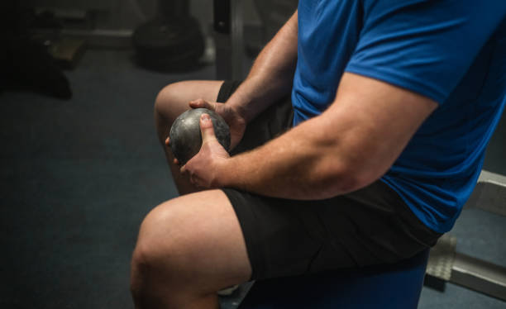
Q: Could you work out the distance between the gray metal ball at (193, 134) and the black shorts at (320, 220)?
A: 12.8 inches
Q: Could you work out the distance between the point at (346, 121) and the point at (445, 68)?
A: 6.4 inches
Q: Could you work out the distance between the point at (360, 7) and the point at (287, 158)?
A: 10.6 inches
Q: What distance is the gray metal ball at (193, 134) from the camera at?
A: 51.0 inches
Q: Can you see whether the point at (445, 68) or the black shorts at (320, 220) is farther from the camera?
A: The black shorts at (320, 220)
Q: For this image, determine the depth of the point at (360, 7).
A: 41.6 inches
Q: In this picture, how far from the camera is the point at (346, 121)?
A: 39.2 inches
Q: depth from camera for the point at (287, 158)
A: 42.2 inches
